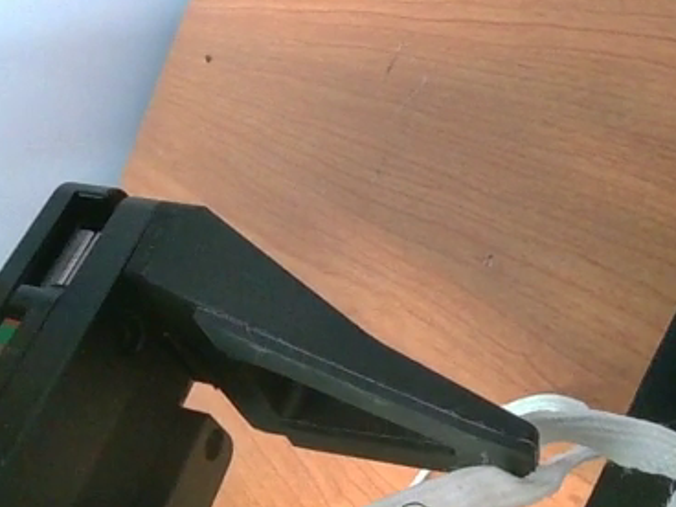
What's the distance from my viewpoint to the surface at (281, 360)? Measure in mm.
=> 128 millimeters
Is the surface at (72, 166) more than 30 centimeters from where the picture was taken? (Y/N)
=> Y
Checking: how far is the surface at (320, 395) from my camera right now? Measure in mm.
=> 158 millimeters
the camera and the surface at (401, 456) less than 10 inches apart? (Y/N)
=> Y
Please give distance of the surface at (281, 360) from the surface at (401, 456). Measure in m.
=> 0.039 meters
